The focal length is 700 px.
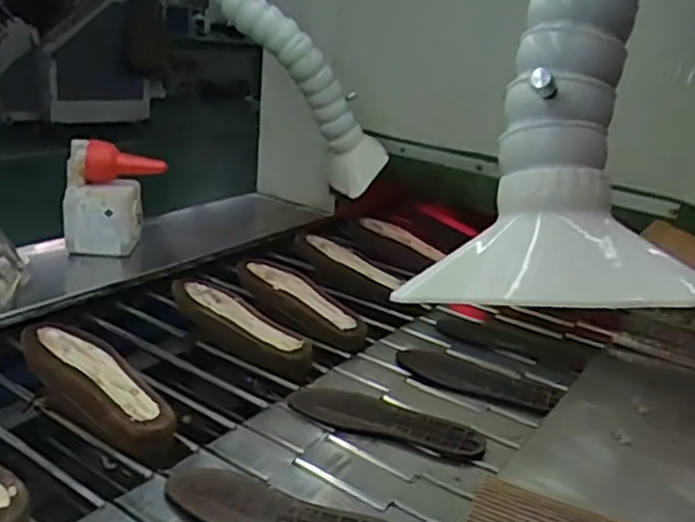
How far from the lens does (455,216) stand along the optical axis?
1.562 meters

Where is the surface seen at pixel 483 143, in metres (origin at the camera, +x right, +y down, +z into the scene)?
(0.273, -0.236, 1.393)

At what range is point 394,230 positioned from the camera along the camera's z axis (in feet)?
4.777

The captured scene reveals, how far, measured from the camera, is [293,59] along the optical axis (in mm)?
1256

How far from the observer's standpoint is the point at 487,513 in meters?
0.682

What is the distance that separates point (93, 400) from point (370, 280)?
586mm

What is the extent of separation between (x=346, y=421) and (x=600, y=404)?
338 mm

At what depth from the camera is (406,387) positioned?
1.003 metres

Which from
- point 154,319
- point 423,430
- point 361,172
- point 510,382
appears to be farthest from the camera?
point 361,172

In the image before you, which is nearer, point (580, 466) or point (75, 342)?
point (580, 466)

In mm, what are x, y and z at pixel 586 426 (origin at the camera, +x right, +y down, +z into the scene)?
(301, 208, 875)

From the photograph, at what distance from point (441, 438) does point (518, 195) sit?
0.495m

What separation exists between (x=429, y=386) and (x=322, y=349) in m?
0.183

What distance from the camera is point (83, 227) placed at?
1238 mm

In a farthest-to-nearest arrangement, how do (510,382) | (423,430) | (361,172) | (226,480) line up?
(361,172) → (510,382) → (423,430) → (226,480)

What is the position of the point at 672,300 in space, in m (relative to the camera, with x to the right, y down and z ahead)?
(0.184, 0.022, 0.394)

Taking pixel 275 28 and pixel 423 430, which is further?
pixel 275 28

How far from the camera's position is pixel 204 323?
41.47 inches

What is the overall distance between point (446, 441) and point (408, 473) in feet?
0.245

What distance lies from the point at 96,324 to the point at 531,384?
67.3cm

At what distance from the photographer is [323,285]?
1.322 m

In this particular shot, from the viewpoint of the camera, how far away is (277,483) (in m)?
0.762

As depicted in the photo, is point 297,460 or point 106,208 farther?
point 106,208
